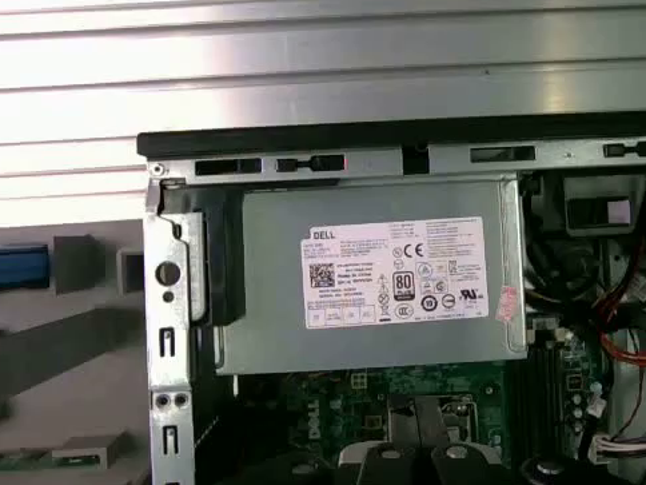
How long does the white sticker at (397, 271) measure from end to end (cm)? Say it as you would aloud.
Eight centimetres

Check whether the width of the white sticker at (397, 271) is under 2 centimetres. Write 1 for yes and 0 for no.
0

